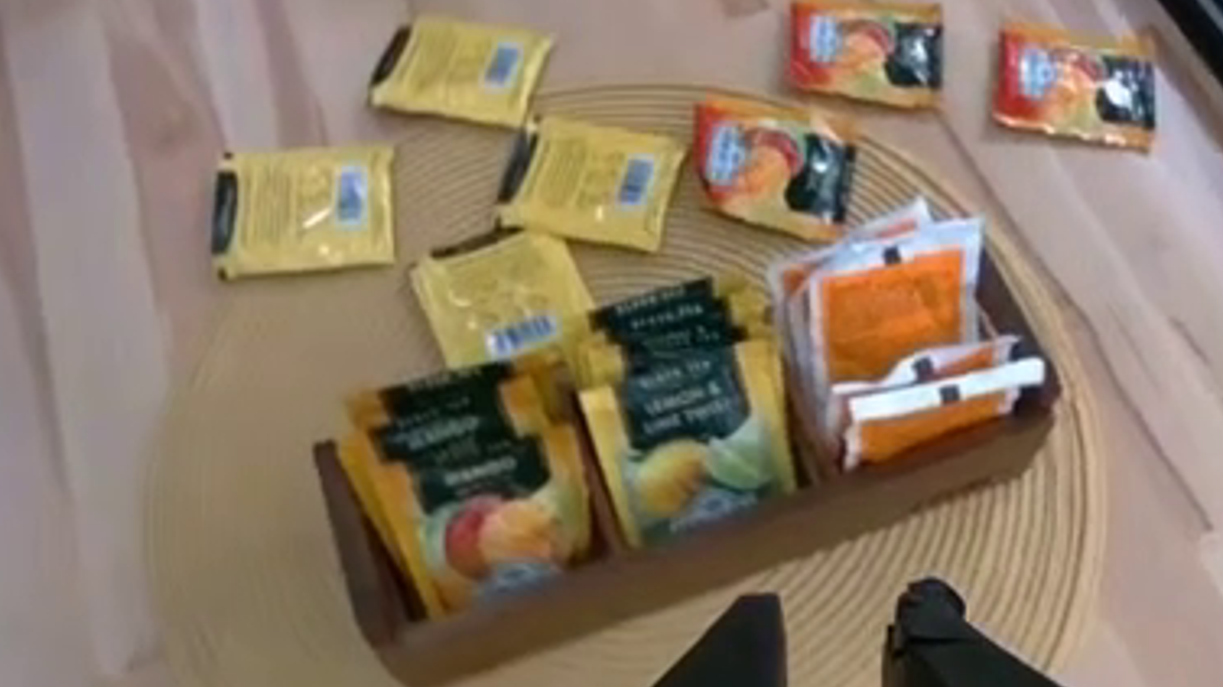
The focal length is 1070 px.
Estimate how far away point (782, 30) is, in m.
0.513
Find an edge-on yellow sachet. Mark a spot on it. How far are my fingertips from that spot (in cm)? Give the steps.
Where the fingertips would meet: pixel (854, 651), depth: about 10.9 cm
Edge-on yellow sachet: pixel (307, 216), depth: about 45.3 cm
Ahead = object depth - fingertip depth = 45.3 - 10.9 = 34.4 cm
Right of the fingertips: about -20.0 cm
Down from the fingertips: about -12.7 cm
Straight-line distance = sqrt(ahead^2 + right^2 + down^2) = sqrt(34.4^2 + (-20.0)^2 + (-12.7)^2) = 41.8 cm
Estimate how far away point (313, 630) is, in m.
0.383
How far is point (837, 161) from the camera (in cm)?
47.2
